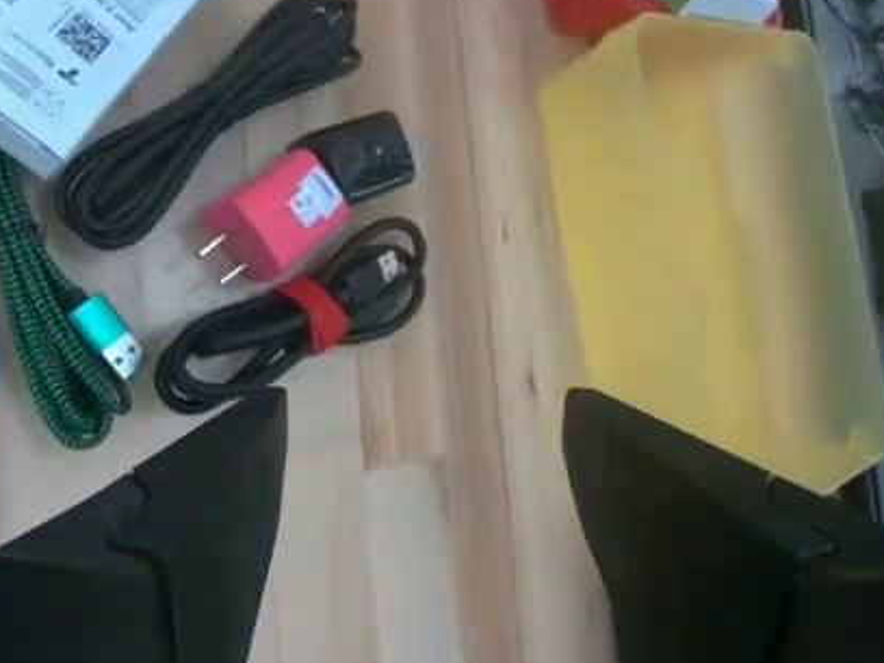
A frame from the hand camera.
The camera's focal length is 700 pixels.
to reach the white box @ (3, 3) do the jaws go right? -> no
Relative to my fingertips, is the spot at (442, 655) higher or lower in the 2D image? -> lower
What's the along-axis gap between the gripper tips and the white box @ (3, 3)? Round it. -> 13 cm
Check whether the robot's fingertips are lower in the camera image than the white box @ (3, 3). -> yes
